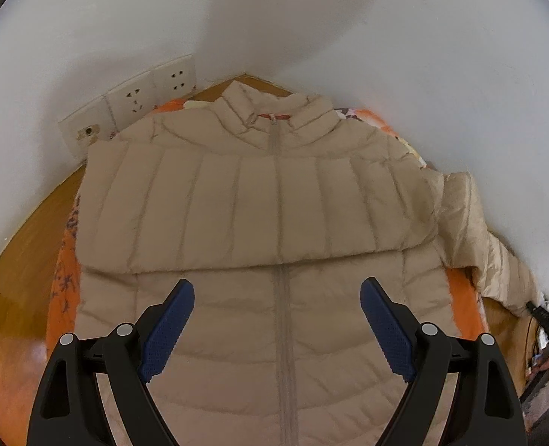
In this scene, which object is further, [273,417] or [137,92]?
[137,92]

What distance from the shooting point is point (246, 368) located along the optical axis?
0.16 meters

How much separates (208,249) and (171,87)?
1.018 feet

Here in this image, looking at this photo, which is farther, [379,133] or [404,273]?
[379,133]

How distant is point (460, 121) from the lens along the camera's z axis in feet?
0.83

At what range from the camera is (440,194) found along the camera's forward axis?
10.43 inches

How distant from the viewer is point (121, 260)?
0.18m

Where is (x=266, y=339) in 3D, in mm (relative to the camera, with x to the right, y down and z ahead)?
(-7, 98, 176)

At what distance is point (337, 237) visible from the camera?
0.767ft

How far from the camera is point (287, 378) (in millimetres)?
159

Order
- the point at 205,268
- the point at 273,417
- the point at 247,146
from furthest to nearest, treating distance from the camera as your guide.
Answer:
the point at 247,146 > the point at 205,268 > the point at 273,417

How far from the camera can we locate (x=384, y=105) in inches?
13.12

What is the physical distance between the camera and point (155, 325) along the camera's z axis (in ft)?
0.23

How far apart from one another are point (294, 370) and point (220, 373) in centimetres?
6.1

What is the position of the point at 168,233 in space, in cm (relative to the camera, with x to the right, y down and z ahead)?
(-10.4, 1.1, 21.0)

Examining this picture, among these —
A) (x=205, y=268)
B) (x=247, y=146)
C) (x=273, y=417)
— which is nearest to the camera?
(x=273, y=417)

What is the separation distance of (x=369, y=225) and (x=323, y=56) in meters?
0.32

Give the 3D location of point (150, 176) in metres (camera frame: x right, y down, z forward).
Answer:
(-0.141, -0.052, 0.231)

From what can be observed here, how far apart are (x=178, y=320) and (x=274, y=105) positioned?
320 millimetres

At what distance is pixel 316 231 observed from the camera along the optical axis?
236mm

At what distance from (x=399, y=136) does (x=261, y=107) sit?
9.61 inches

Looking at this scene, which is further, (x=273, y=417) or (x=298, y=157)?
(x=298, y=157)

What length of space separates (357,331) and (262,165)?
0.21 metres
